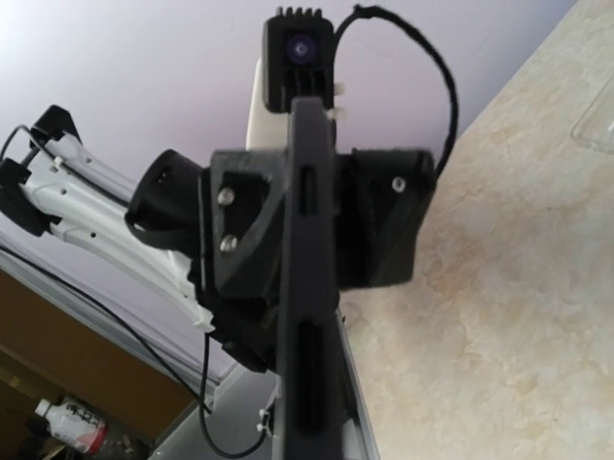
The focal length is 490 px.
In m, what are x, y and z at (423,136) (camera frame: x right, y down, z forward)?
(0.177, -0.137, 0.698)

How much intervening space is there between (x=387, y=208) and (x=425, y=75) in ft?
1.680

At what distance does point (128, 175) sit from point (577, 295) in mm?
583

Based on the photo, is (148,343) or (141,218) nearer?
(141,218)

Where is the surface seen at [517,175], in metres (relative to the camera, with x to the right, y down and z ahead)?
(0.225, -0.057, 0.485)

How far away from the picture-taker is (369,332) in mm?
541

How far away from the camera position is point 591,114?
434 millimetres

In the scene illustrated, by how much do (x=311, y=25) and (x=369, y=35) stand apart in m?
0.441

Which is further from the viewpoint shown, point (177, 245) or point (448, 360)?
point (448, 360)

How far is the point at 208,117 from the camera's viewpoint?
0.657m

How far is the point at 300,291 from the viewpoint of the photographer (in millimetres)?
79

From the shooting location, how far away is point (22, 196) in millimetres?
395

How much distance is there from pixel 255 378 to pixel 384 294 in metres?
0.261

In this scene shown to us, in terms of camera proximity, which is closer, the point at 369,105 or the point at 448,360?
the point at 448,360

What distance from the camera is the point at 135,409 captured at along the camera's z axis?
1554 mm

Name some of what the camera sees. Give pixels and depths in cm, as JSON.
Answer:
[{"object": "phone", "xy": [309, 287], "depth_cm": 8.0}]

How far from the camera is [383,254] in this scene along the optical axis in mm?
204

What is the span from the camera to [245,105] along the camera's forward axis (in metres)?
0.655
